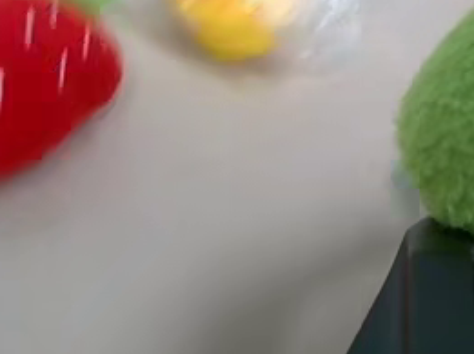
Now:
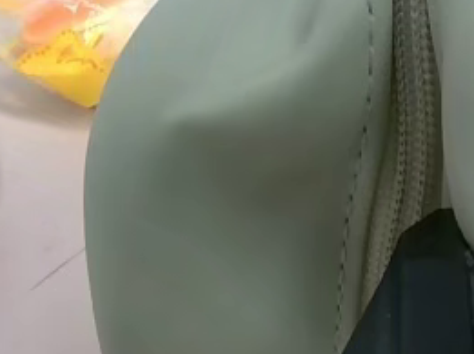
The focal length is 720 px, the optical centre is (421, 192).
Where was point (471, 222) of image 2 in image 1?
moved
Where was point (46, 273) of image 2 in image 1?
[181, 171]
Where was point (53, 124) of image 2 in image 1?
[184, 59]
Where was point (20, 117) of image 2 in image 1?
[155, 43]
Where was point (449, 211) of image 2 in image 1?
moved
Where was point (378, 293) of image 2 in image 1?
on the gripper
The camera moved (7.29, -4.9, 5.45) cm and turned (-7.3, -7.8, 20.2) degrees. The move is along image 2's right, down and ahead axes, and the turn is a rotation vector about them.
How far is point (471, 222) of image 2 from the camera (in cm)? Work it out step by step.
In image 1: it moved, so can't triangulate
Depth by eye ≈ 7.9 cm
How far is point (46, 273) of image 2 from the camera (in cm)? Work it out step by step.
In image 1: (181, 171)
Lens distortion: small
Corrected for the turn = (181, 171) rotated by (7.3, 7.8, -20.2) degrees = (275, 148)
Parallax in x = 275 - 46 = 229 px
Pixels from centre = 275 - 421 = -146 px
Depth = (focal length × move right - pixels from centre × move ahead) / parallax = (720 × 7.29 - (-146) × 5.45) / 229 = (5248.8 - (-795.7)) / 229 = 6044.5 / 229 = 26.4 cm
